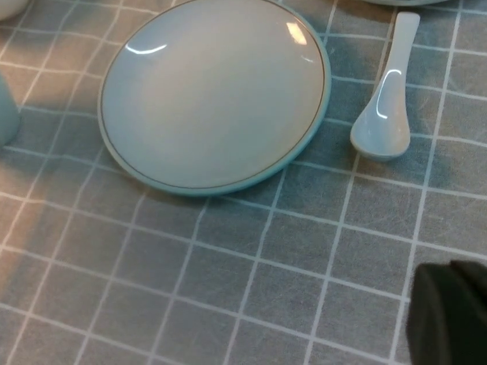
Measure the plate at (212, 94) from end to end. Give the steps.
Actual size ≈ 18.3 cm
Endpoints: (103, 138), (326, 52)
Size in pixels = √((326 - 103)² + (138 - 52)²) = 239 px
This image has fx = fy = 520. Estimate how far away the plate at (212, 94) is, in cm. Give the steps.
Distance = focal length × actual size / size in pixels = 520 × 18.3 / 239 = 39.8 cm
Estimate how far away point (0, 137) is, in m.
0.43
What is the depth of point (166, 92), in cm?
42.3
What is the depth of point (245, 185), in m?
0.36
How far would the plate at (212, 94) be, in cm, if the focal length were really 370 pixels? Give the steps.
Distance = focal length × actual size / size in pixels = 370 × 18.3 / 239 = 28.3 cm
